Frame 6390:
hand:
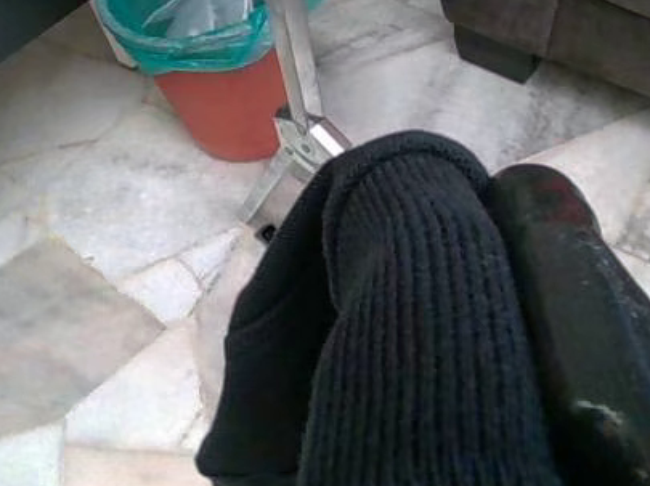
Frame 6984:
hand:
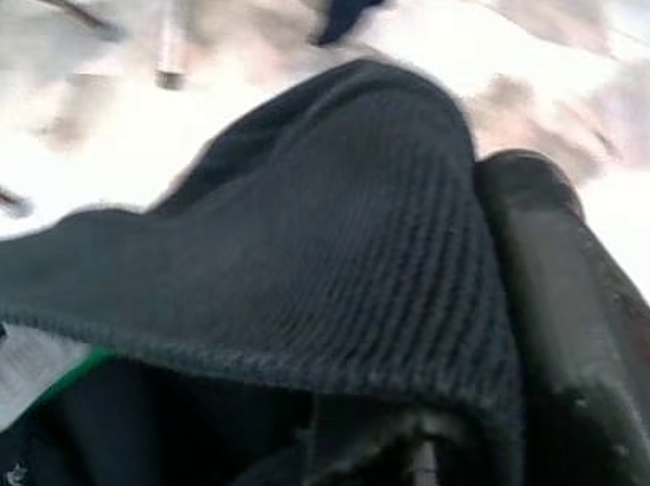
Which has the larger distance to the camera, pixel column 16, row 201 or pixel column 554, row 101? Checking pixel column 16, row 201 against pixel column 554, row 101, the farther from the camera turns out to be pixel column 554, row 101.
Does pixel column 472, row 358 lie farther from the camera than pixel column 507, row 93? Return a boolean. false
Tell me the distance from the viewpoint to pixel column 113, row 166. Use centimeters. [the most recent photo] The depth of pixel column 113, row 166 is 115.9 cm.
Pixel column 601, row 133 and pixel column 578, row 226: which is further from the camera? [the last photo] Of pixel column 601, row 133 and pixel column 578, row 226, the one with the larger depth is pixel column 601, row 133.
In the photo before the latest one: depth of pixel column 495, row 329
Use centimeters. The camera sees pixel column 495, row 329 at a depth of 6.1 cm.
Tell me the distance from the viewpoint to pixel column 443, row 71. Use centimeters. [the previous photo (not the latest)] The camera is separated from pixel column 443, row 71 by 100.4 cm.
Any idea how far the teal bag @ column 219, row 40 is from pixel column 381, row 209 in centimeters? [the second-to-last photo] The 3D distance between the teal bag @ column 219, row 40 and pixel column 381, row 209 comes to 70.9 cm.
